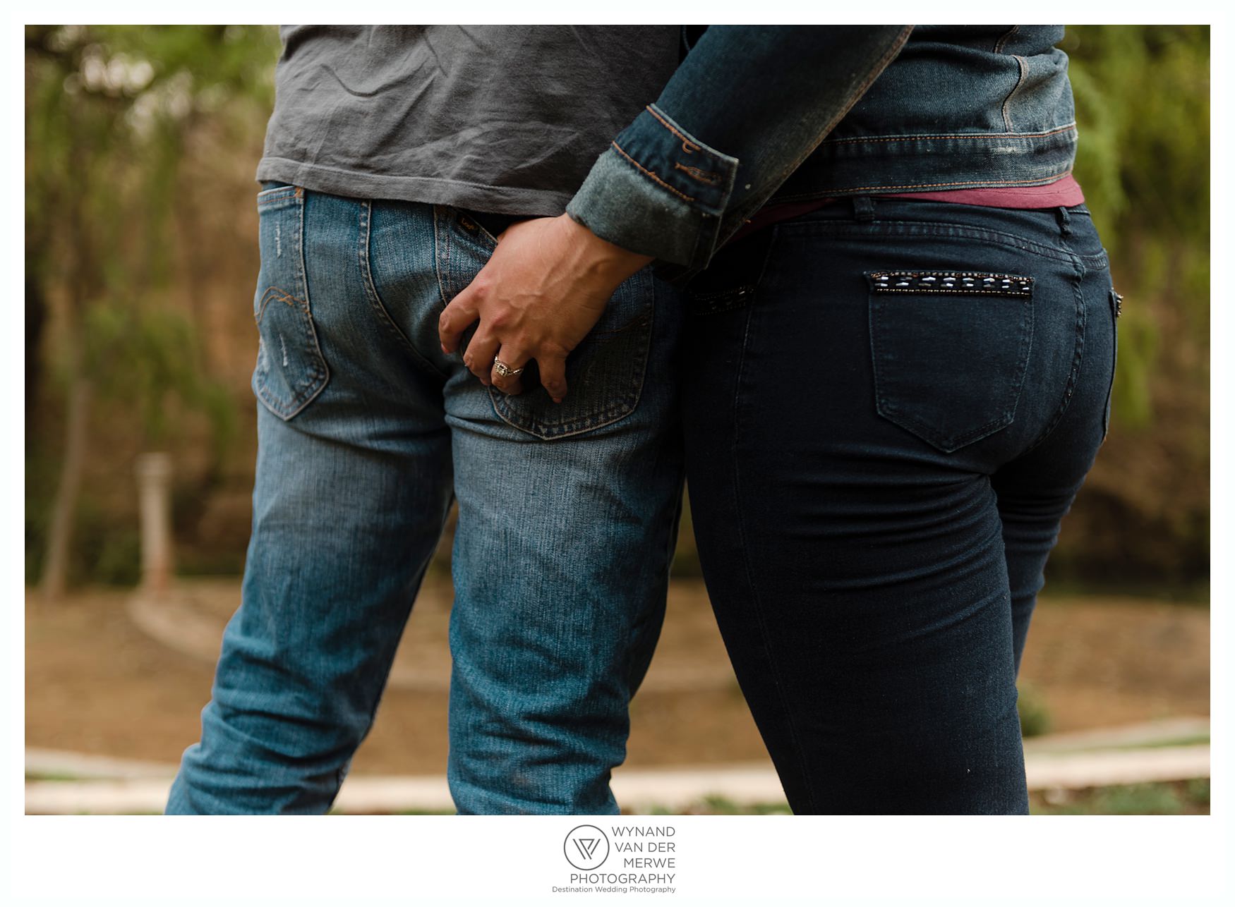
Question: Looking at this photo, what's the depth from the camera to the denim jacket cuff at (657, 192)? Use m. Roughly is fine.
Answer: 1.23 m

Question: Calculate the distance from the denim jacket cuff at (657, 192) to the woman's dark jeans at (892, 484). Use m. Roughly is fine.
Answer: 0.31 m

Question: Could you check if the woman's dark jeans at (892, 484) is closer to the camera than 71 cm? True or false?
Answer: false

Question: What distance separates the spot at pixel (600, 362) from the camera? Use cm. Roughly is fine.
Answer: 134 cm

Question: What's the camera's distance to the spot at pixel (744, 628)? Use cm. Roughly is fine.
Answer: 133 cm

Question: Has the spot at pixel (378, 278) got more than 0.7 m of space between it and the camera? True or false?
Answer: true

